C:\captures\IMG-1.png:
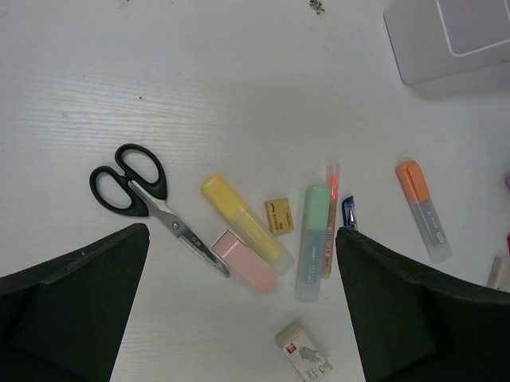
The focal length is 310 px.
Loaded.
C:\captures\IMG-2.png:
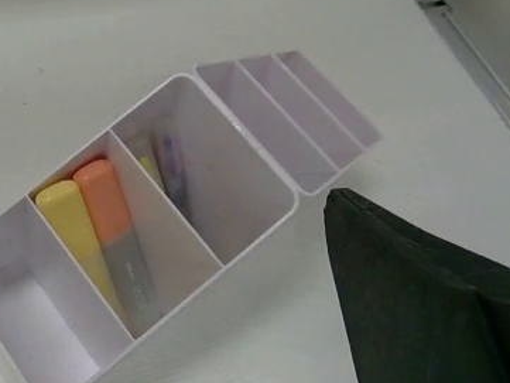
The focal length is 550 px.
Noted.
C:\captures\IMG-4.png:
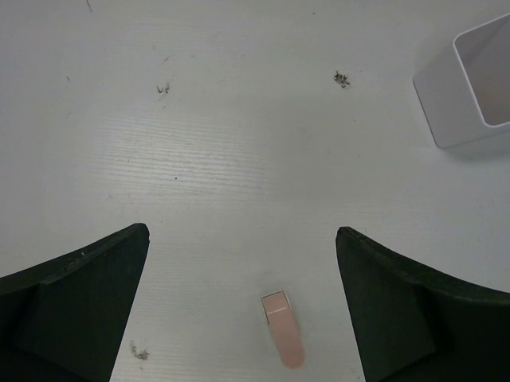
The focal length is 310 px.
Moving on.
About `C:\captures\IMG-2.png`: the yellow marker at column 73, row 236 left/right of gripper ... Left
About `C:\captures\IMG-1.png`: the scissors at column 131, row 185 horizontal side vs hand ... Left
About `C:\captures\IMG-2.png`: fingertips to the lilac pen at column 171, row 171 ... 18.5 cm
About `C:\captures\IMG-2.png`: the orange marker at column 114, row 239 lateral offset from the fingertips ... Left: 2.8 cm
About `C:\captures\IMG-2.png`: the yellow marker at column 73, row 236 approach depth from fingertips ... 5.9 cm
